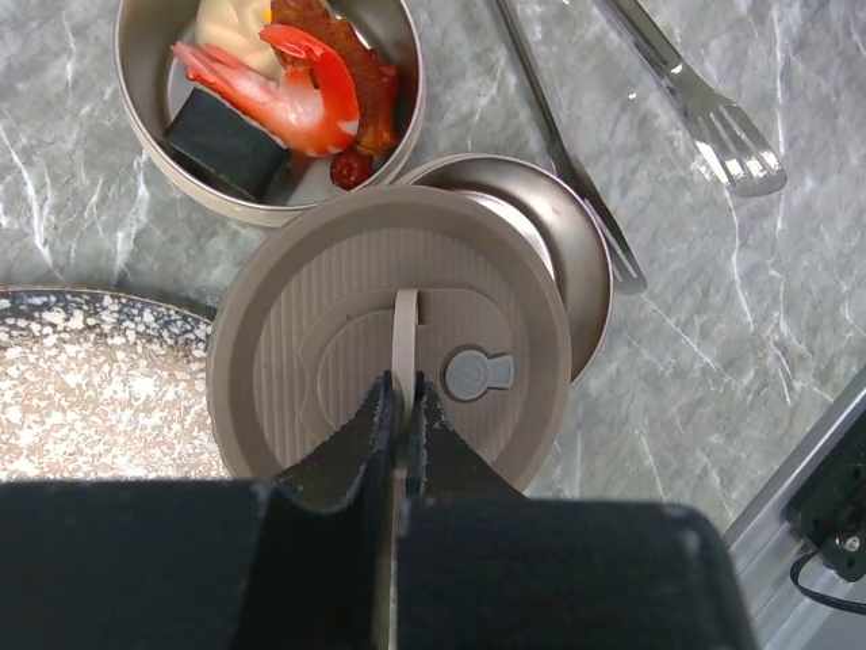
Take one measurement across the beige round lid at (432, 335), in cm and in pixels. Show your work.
Actual size ≈ 10.9 cm
Endpoints: (214, 326), (569, 342)
Size in the image = √((569 − 214)² + (342 − 326)²) = 355 px
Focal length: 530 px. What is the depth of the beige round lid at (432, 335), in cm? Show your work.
Distance from the camera = focal length × actual size / size in the image = 530 × 10.9 / 355 = 16.3 cm
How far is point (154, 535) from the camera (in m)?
0.03
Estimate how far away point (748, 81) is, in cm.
29.9
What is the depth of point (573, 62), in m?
0.28
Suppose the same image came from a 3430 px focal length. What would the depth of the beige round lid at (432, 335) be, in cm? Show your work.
Distance from the camera = focal length × actual size / size in the image = 3430 × 10.9 / 355 = 105.3 cm
